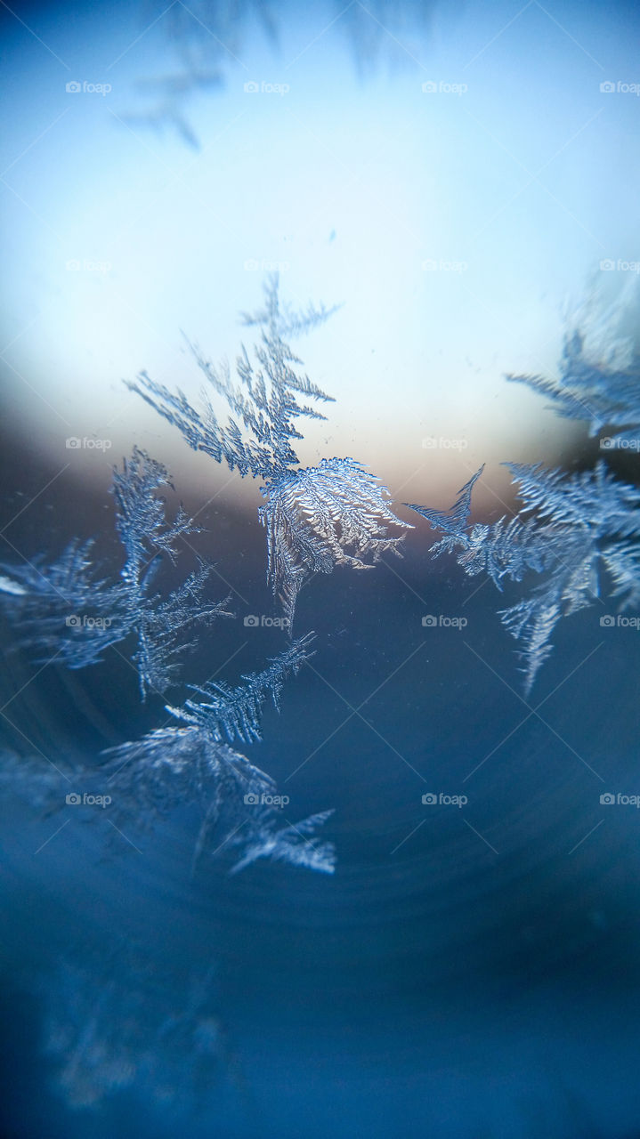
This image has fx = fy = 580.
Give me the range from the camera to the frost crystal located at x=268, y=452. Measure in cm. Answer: Close to 2.6 cm.
